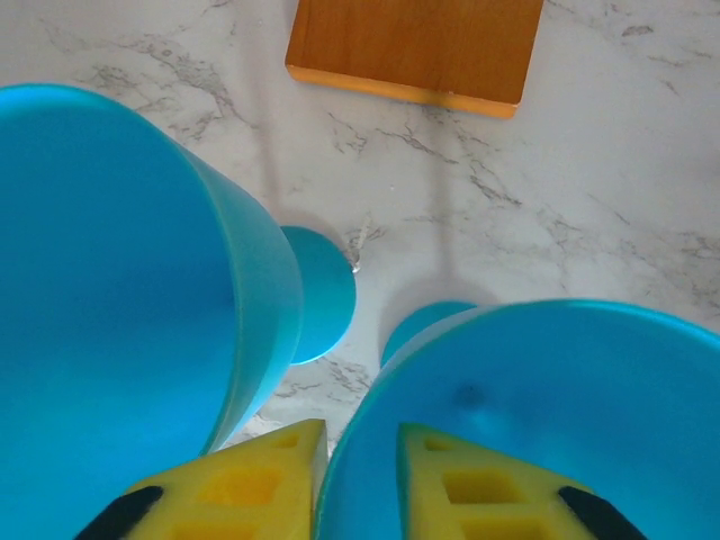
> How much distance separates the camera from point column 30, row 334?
Roughly 11.4 centimetres
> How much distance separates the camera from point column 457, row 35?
Roughly 21.5 centimetres
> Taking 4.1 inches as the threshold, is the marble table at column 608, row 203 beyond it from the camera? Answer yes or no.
Yes
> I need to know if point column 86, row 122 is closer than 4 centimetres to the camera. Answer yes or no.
No
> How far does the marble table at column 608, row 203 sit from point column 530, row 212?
Roughly 3.9 centimetres
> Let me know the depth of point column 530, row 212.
Roughly 22.8 centimetres
